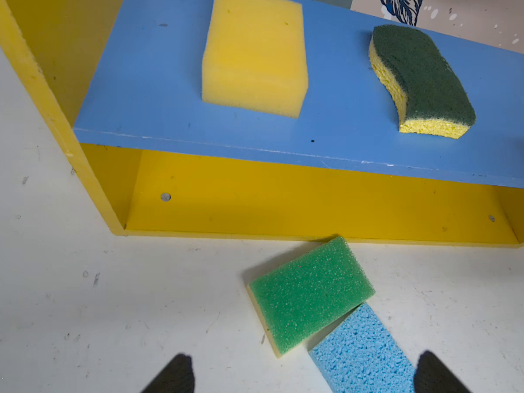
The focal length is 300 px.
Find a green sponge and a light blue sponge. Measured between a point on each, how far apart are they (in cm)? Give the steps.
Green sponge: at (312, 290), depth ~ 29.2 cm
Light blue sponge: at (370, 385), depth ~ 27.0 cm
Difference in the image plane ~ 9.2 cm
Depth difference = 29.2 - 27.0 = 2.2 cm
Total distance = sqrt(difference in the image plane**2 + depth difference**2) = sqrt(9.2**2 + 2.2**2) = 9.5 cm
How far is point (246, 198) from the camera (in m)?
0.332
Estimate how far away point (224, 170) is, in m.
0.341
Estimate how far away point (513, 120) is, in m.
0.305
